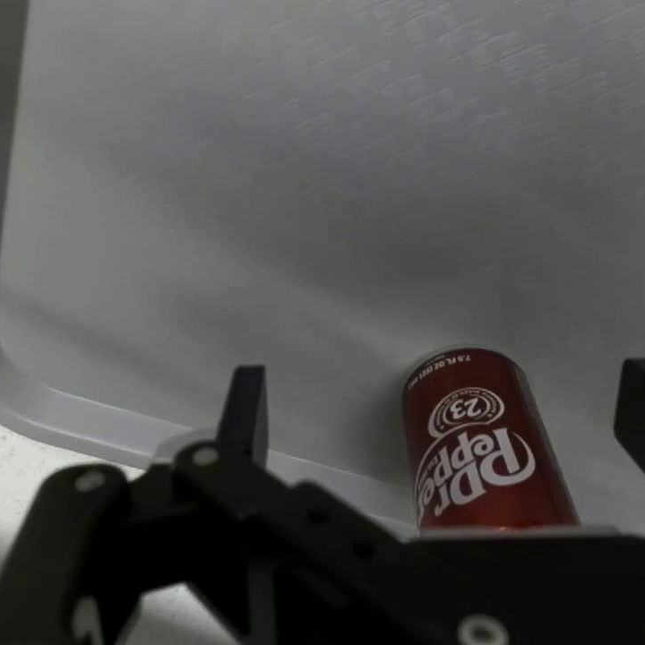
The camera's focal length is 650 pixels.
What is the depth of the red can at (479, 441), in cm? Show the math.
Actual span ≈ 5.3 cm
Endpoints: (408, 451), (546, 432)
Span in pixels = sqrt((546 - 408)^2 + (451 - 432)^2) = 139 px
Depth = focal length * actual span / span in pixels = 650 * 5.3 / 139 = 24.8 cm
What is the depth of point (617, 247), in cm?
25.9
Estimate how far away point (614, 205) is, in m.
0.25
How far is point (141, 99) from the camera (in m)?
0.23
